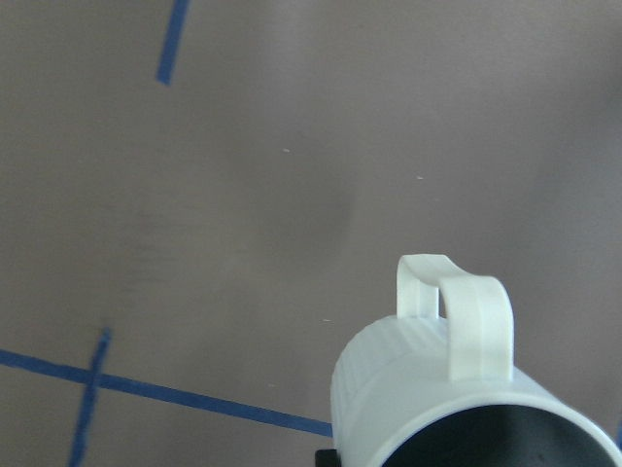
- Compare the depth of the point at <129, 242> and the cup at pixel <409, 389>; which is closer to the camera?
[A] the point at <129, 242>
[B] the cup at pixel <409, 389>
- B
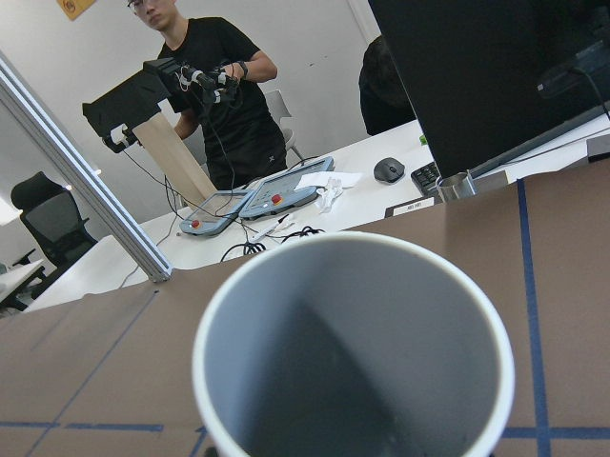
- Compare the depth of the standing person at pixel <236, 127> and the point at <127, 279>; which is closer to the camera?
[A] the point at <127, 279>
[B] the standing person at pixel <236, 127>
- A
